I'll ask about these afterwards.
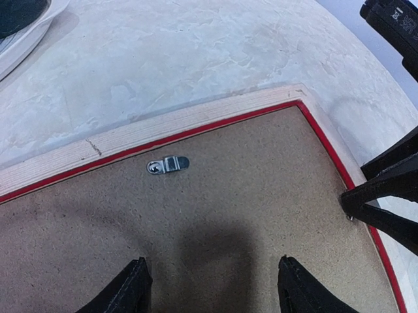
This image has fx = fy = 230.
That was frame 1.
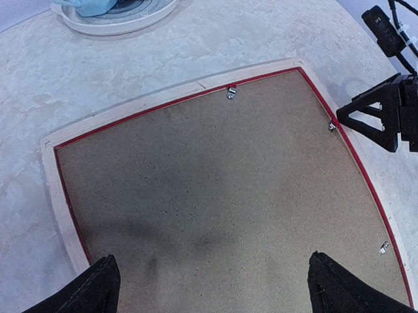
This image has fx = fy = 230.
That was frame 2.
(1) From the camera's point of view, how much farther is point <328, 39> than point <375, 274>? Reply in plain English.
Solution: Depth difference is 14.7 cm.
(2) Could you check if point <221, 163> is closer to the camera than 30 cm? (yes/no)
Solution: Yes.
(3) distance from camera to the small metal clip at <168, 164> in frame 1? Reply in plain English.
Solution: 12.8 cm or so.
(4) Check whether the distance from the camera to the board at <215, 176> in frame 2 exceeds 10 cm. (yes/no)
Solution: Yes.
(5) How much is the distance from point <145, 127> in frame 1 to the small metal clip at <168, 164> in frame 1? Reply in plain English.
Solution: 2.8 cm or so.
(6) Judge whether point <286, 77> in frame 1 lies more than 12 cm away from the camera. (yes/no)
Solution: Yes.
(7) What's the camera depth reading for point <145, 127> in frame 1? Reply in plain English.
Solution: 13.5 cm, roughly.
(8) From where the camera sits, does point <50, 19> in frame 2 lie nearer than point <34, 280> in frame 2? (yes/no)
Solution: No.
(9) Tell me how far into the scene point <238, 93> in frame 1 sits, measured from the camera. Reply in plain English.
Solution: Somewhere near 17.4 cm.
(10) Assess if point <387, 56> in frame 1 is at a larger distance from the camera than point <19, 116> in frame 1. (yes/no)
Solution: Yes.
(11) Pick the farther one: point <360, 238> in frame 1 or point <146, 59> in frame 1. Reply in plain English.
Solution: Point <146, 59> in frame 1 is the farther one.
